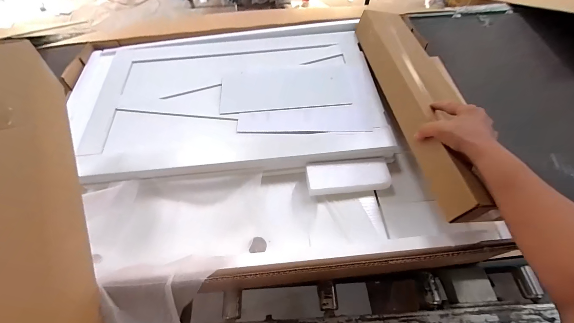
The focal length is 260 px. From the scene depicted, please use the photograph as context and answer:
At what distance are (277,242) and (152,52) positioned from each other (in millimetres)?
600

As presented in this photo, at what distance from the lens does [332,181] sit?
1.683ft

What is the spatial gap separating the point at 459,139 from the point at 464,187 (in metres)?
0.07

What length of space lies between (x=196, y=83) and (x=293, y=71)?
240 millimetres

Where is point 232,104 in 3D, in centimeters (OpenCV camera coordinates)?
(-12.6, -13.0, 59.2)

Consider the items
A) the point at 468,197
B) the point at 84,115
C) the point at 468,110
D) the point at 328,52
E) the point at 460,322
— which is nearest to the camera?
the point at 468,197

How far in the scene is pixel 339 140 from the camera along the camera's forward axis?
0.54 meters

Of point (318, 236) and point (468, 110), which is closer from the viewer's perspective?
point (468, 110)

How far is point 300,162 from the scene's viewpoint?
53.7cm

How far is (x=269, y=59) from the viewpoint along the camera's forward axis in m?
0.67

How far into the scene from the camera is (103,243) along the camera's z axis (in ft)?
1.60

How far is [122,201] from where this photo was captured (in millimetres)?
510

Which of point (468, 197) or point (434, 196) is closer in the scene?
point (468, 197)

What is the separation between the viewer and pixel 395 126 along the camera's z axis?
54.3 cm

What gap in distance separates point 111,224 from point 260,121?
0.36 metres

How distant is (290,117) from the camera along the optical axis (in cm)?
57.1

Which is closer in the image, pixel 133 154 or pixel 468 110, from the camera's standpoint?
pixel 468 110

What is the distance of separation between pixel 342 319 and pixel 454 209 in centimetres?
29.1

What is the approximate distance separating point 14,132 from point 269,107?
41.1 centimetres

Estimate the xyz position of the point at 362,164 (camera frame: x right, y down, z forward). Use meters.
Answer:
(0.156, 0.006, 0.531)

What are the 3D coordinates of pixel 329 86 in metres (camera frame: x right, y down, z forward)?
(0.100, -0.176, 0.610)

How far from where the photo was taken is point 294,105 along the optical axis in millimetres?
594

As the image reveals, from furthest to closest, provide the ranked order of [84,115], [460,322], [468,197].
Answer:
[84,115], [460,322], [468,197]
